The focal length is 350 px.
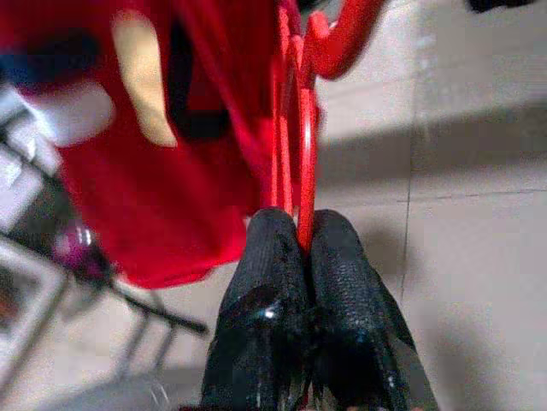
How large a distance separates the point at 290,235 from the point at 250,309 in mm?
21

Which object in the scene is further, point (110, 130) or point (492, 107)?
point (492, 107)

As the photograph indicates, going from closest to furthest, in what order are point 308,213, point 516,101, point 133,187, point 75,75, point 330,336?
1. point 330,336
2. point 308,213
3. point 75,75
4. point 133,187
5. point 516,101

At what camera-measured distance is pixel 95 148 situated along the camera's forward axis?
209 mm

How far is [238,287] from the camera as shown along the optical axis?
0.064 metres

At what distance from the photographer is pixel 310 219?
78 millimetres

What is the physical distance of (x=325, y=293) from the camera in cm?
6.3

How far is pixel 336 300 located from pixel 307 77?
50 millimetres

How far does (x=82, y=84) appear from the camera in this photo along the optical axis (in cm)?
18.7

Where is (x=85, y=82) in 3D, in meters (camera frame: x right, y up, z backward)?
(-0.100, 0.063, -0.187)

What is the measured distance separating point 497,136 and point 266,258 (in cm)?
106.4

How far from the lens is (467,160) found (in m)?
0.930

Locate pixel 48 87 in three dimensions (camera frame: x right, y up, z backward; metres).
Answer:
(-0.114, 0.057, -0.178)

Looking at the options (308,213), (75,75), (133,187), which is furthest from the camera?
(133,187)

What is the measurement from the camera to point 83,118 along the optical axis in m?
0.196

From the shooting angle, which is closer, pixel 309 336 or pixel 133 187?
pixel 309 336

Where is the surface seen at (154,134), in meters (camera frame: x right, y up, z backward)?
(-0.074, 0.041, -0.220)

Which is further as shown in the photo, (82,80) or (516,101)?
(516,101)

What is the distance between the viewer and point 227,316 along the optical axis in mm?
61

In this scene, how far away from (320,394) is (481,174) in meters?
0.994

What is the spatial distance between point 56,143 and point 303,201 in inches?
6.98

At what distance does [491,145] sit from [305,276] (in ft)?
3.408

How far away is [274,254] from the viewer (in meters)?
0.067
